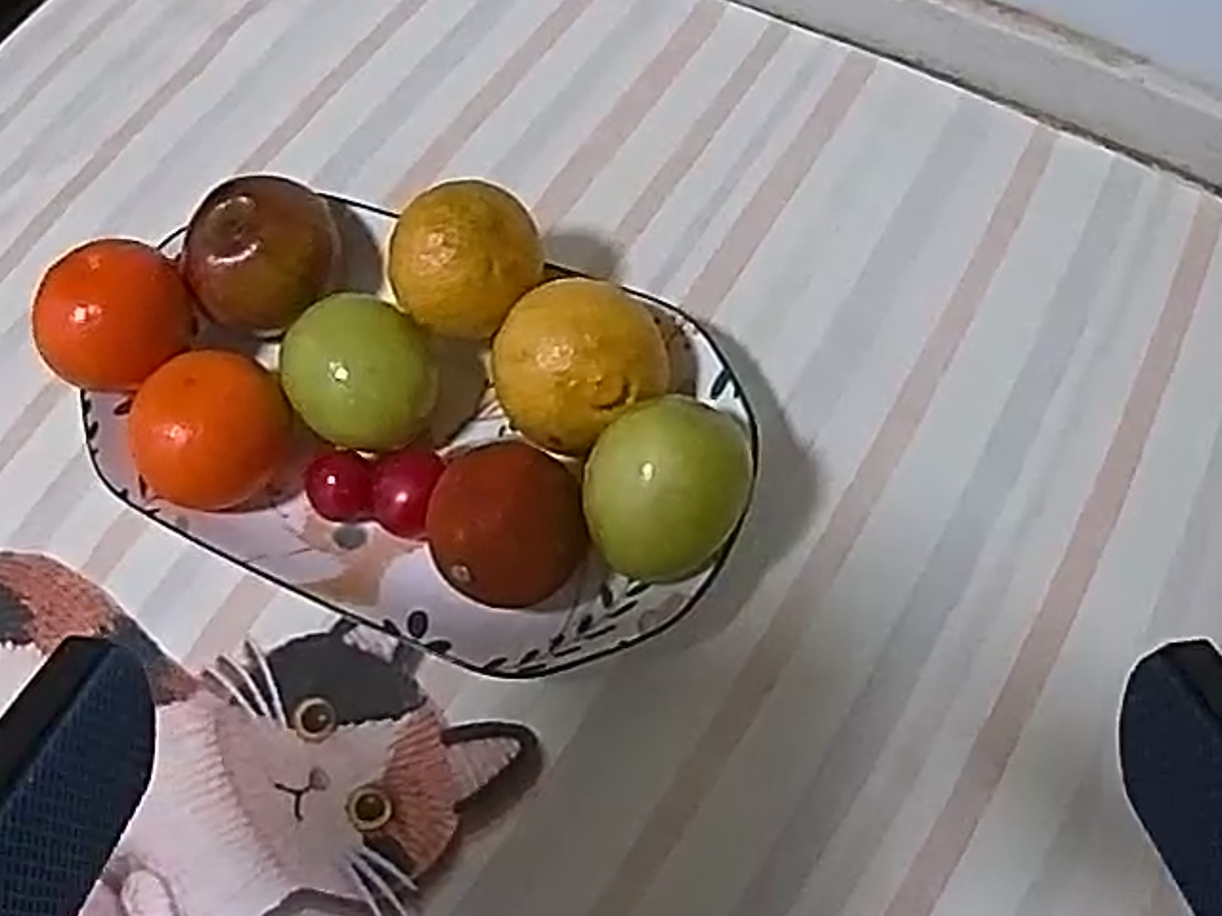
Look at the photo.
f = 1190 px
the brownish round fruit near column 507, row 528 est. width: 5.2 centimetres
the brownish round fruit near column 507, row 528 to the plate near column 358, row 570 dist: 7.6 centimetres
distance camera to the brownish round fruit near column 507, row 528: 37.5 centimetres
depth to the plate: 41.6 centimetres
